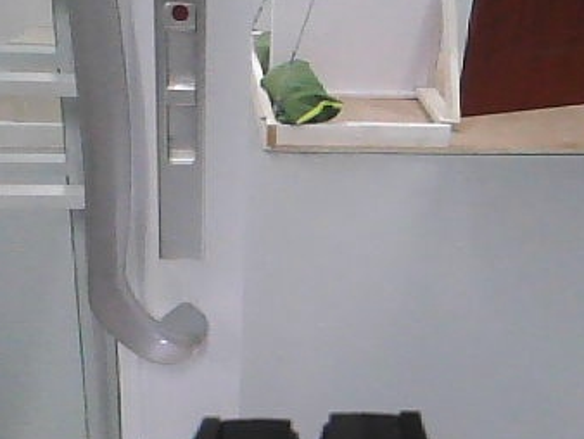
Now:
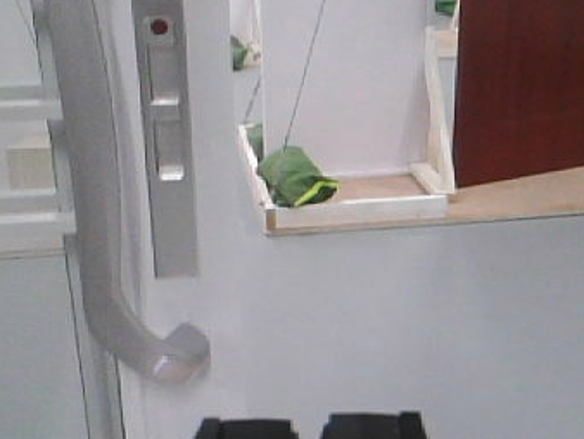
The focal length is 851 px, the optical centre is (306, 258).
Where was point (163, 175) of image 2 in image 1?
[174, 159]
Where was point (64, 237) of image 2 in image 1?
[71, 210]
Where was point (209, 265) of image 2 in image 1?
[214, 247]
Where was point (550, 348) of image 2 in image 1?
[537, 289]
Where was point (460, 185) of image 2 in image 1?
[465, 114]
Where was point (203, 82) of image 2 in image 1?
[220, 68]
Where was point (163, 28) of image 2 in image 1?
[184, 14]
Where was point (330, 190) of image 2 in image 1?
[334, 111]
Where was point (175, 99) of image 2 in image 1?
[191, 85]
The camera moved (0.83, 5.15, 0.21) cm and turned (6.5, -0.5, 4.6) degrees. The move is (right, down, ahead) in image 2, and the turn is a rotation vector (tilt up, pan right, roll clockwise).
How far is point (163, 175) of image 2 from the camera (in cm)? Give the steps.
In image 1: (174, 159)
Lens distortion: small
Corrected for the turn = (174, 159) rotated by (-6.5, 0.5, -4.6) degrees = (179, 266)
Parallax in y = 266 - 175 = 91 px
Pixels from centre = 266 - 258 = 8 px
Depth = (focal length * move down - pixels from centre * move ahead) / parallax = (851 * 5.15 - 8 * 0.21) / 91 = (4382.65 - 1.68) / 91 = 4380.97 / 91 = 48.1 cm
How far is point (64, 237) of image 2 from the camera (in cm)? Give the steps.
In image 1: (71, 210)
Lens distortion: small
Corrected for the turn = (71, 210) rotated by (-6.5, 0.5, -4.6) degrees = (79, 325)
Parallax in y = 325 - 237 = 88 px
Pixels from centre = 325 - 258 = 67 px
Depth = (focal length * move down - pixels from centre * move ahead) / parallax = (851 * 5.15 - 67 * 0.21) / 88 = (4382.65 - 14.07) / 88 = 4368.58 / 88 = 49.6 cm
